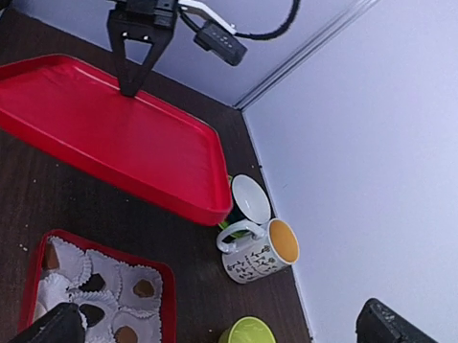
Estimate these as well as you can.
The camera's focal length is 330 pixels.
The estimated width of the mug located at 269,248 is 0.139 m.
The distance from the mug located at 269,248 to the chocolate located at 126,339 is 0.262 m.
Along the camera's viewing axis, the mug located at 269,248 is 0.504 m out.
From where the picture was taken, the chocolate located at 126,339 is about 0.355 m away.
